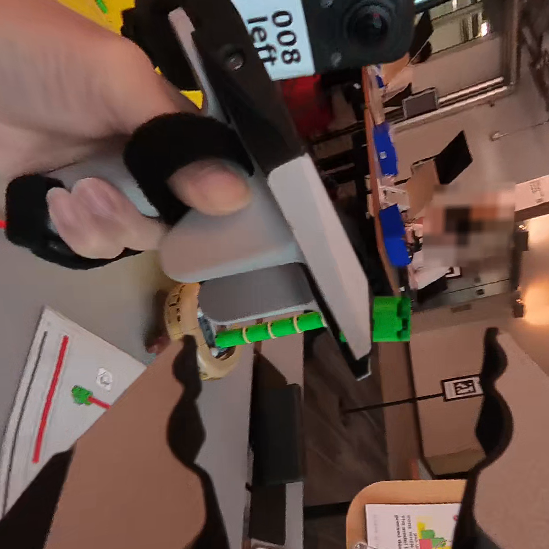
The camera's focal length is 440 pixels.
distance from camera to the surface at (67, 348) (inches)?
Looks like 13.8 in.

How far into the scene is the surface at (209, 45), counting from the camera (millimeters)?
I'd estimate 162 mm.

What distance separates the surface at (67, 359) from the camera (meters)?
The surface at (67, 359) sits about 0.347 m away.

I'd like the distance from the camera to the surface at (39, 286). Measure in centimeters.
Close to 35.1 cm.

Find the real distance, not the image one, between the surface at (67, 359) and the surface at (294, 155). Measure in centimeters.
~27.2 cm

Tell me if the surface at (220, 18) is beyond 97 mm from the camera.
Yes.

